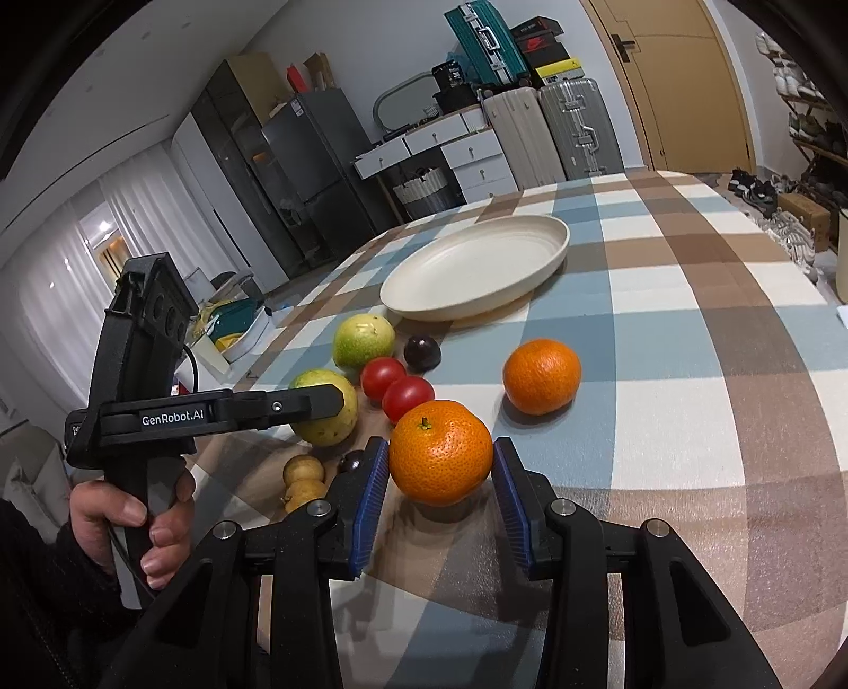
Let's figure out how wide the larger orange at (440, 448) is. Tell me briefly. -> The width of the larger orange at (440, 448) is 4.0 cm.
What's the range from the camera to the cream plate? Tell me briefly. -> From the lens, the cream plate is about 33.3 cm away.
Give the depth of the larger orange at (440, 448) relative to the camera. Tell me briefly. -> The distance from the camera to the larger orange at (440, 448) is 11.5 cm.
